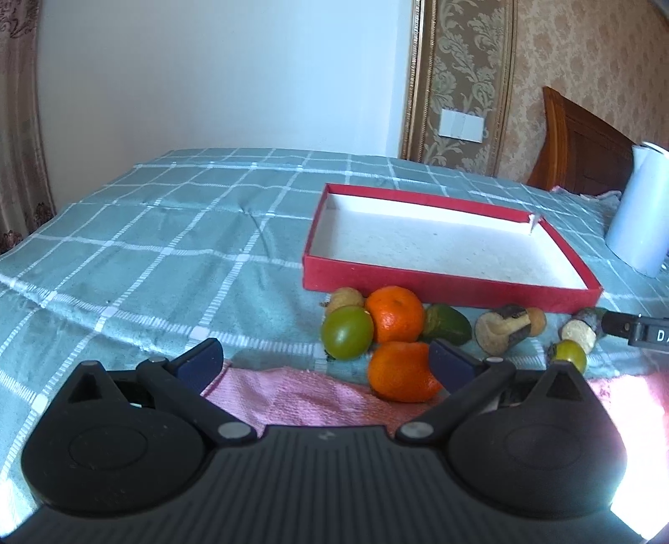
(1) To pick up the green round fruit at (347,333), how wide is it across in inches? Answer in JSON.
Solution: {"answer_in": 1.3}
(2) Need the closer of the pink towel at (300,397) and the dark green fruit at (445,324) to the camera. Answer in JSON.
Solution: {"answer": "pink towel"}
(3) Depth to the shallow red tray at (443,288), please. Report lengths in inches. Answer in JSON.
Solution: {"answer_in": 9.5}
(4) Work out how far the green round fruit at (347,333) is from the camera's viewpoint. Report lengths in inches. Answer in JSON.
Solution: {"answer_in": 7.2}
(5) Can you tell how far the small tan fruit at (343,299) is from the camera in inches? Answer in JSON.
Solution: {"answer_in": 8.5}
